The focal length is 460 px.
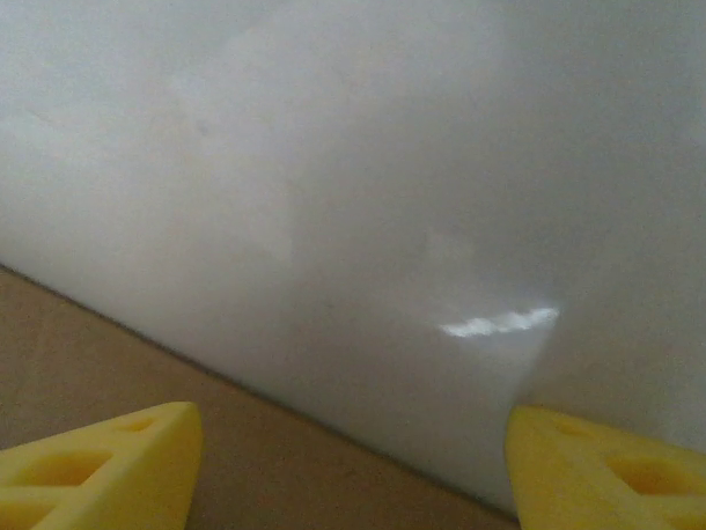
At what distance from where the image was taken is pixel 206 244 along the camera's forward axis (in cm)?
9.8

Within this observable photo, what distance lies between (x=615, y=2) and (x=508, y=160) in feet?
0.073

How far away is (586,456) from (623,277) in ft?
0.092

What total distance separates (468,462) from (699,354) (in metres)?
0.053

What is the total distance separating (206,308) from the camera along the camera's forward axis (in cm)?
10.9

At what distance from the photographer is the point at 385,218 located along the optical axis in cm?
7.9

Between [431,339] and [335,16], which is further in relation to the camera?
[431,339]

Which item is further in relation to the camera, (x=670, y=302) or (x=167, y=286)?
(x=167, y=286)

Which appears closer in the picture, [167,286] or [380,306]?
[380,306]

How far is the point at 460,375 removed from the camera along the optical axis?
0.091 meters

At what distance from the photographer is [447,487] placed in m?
0.111

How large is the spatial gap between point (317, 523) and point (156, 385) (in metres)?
0.045

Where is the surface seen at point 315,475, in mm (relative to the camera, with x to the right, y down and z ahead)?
(-8, 43, 92)

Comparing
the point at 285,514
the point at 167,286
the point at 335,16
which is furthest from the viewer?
the point at 167,286

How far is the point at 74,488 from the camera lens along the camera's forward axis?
0.197 ft

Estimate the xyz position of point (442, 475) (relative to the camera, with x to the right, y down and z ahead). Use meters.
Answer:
(0.022, 0.051, 0.109)

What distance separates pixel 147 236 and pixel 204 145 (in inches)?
1.22

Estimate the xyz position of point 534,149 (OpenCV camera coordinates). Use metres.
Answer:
(0.026, -0.016, 0.065)

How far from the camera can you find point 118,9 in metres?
0.077

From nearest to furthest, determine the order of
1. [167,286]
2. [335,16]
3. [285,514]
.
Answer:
[335,16], [285,514], [167,286]

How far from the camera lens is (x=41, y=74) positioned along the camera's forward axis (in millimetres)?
90

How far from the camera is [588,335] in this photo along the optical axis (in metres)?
0.077

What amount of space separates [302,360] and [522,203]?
61mm
